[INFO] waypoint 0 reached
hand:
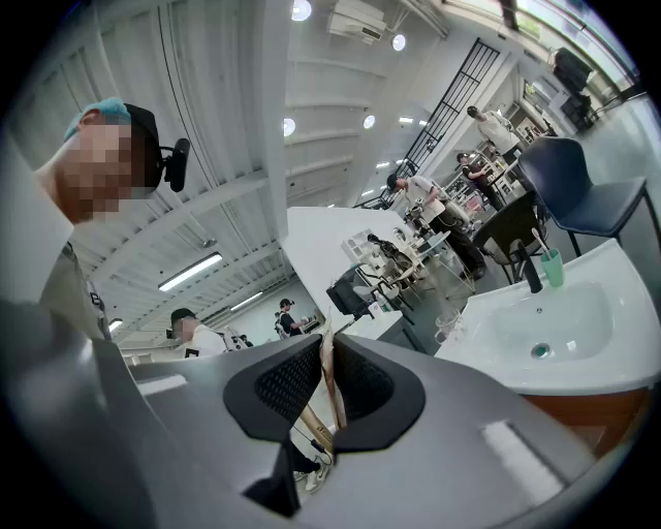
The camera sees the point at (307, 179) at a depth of 5.6 m.
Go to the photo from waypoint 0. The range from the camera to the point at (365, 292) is 1.9 m.
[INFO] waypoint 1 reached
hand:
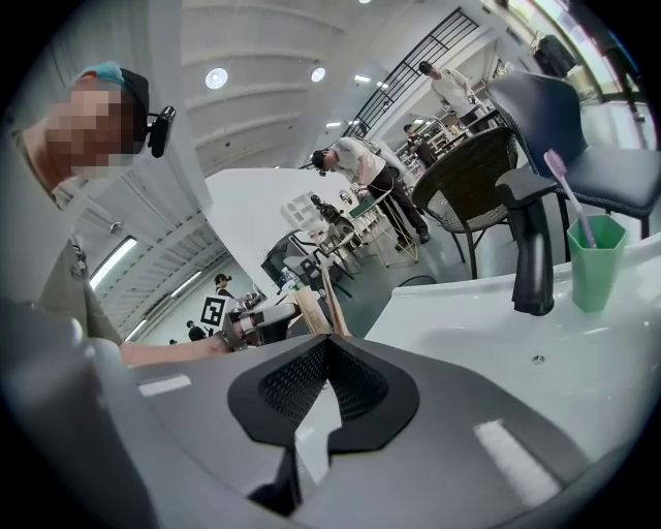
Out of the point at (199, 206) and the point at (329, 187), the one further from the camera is the point at (329, 187).
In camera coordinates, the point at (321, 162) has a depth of 1.4 m.
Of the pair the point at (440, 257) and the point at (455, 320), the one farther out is the point at (440, 257).
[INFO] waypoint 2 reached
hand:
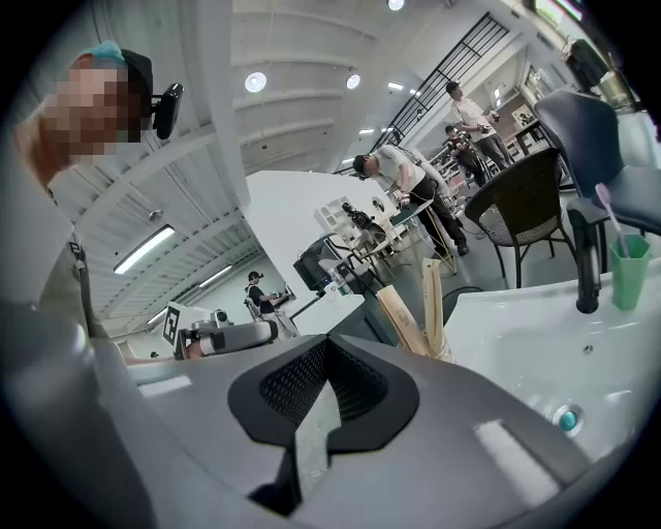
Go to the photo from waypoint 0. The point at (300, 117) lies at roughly 3.4 m from the camera.
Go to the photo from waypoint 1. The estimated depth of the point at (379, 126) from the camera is 3.6 m.
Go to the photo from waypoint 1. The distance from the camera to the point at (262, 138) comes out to 4.4 m.
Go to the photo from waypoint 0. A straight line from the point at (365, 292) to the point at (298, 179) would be 5.2 m long.
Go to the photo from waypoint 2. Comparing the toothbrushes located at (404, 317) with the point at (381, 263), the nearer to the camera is the toothbrushes located at (404, 317).
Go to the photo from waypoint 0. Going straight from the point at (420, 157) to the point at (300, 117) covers 4.0 m.
